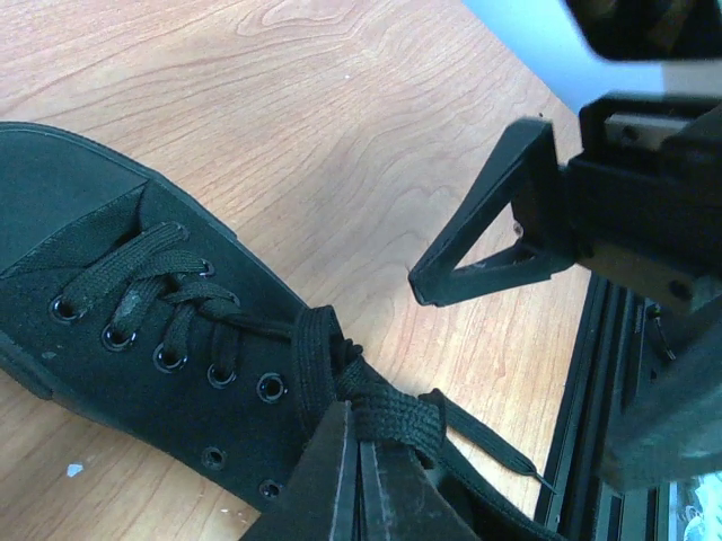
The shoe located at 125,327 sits 13.2 centimeters from the camera.
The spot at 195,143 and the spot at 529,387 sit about 24.0 centimeters from each other.
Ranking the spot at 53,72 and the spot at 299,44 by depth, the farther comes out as the spot at 299,44.
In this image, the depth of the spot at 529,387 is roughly 27.2 centimeters.
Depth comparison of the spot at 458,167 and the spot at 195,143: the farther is the spot at 458,167.
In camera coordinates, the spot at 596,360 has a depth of 31.8 centimeters.
